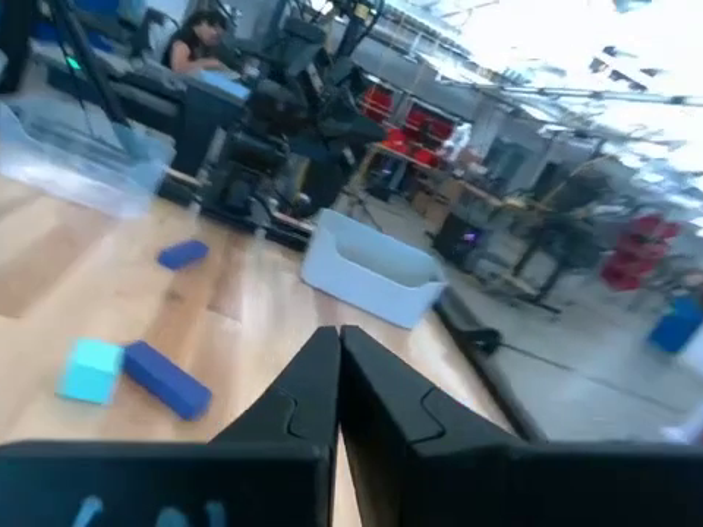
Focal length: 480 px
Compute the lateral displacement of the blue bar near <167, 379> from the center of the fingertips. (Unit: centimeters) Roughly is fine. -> left 10cm
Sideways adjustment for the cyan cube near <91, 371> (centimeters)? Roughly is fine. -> left 14cm
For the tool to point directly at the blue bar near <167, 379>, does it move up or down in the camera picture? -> down
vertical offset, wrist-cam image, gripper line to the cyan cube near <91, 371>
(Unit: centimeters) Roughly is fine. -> down 11cm
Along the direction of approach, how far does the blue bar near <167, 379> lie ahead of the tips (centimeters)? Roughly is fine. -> 20cm
